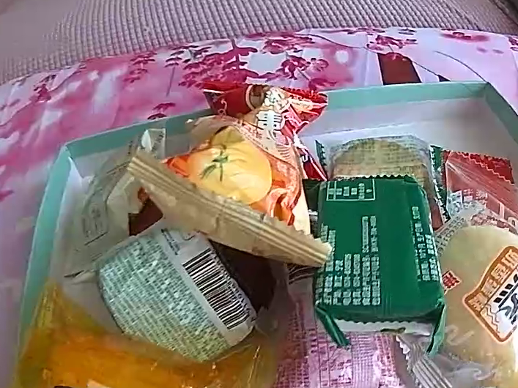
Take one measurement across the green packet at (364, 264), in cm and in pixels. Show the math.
Physical size ≈ 3.7 cm
Endpoints: (324, 265), (438, 264)
Size in pixels = √((438 − 324)² + (265 − 264)²) = 114 px
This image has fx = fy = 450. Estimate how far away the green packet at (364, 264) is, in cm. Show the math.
Distance from the camera = focal length × physical size ÷ size in pixels = 450 × 3.7 ÷ 114 = 14.6 cm
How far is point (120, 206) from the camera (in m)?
0.211
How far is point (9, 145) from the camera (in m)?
0.315
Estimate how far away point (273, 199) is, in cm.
14.4
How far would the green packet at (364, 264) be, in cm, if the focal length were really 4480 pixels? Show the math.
Distance from the camera = focal length × physical size ÷ size in pixels = 4480 × 3.7 ÷ 114 = 145.4 cm
